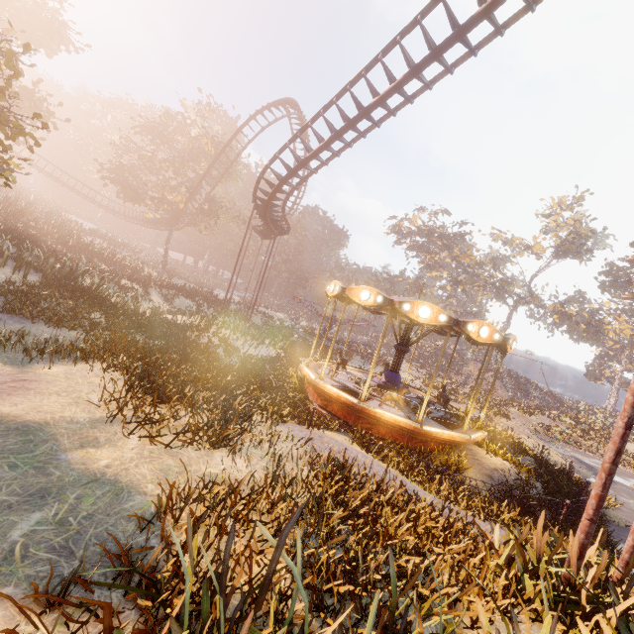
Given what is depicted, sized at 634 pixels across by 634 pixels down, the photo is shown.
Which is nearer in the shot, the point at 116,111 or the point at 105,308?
the point at 105,308

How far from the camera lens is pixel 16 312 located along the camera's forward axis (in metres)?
8.38

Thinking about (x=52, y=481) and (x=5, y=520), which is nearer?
(x=5, y=520)

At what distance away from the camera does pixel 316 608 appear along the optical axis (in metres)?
2.95

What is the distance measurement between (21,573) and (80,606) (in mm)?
604

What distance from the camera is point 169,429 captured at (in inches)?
202

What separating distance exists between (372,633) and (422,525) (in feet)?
7.82

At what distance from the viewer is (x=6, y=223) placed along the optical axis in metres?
22.6

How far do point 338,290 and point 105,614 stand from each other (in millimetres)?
10603

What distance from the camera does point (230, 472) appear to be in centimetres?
473

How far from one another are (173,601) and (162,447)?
8.51ft

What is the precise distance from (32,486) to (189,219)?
3835 cm

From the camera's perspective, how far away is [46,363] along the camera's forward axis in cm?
627

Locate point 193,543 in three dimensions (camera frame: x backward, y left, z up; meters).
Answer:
(-2.65, 1.03, -1.89)

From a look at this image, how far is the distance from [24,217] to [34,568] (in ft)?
116

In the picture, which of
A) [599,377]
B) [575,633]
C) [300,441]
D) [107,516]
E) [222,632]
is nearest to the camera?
[222,632]

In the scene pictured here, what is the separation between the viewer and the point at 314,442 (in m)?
7.85

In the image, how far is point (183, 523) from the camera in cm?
323

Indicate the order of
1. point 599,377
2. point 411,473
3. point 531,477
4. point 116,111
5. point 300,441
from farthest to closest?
point 599,377
point 116,111
point 531,477
point 411,473
point 300,441

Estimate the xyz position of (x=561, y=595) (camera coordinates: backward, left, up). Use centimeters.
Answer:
(-405, -312, -357)

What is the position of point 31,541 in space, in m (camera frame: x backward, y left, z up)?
(-2.79, 2.52, -1.98)

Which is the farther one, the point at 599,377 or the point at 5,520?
the point at 599,377

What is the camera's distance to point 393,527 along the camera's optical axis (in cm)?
450
